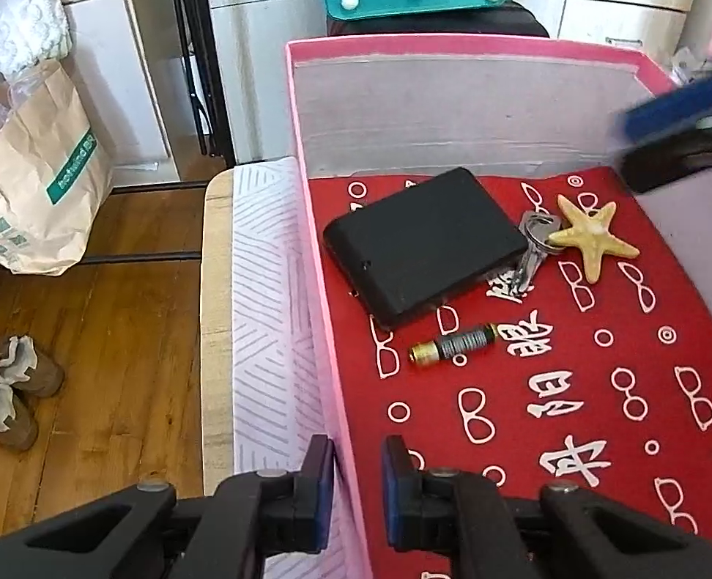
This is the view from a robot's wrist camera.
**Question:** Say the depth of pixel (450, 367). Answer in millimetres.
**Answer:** 247

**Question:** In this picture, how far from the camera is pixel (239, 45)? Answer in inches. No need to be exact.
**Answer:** 38

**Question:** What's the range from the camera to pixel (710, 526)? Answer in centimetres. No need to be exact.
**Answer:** 18

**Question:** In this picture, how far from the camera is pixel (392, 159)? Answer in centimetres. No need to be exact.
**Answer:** 31

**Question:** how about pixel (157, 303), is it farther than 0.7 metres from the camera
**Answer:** Yes

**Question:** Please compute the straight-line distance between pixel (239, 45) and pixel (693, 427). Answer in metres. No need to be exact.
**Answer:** 1.00

